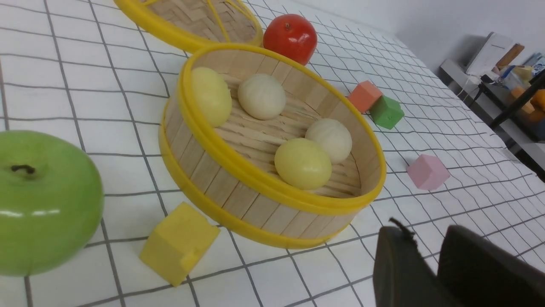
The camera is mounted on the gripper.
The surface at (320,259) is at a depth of 35 cm.
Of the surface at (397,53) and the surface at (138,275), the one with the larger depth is the surface at (397,53).
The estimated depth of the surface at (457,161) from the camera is 66 cm.
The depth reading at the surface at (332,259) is 36 cm.
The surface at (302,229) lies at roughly 32 cm from the camera.
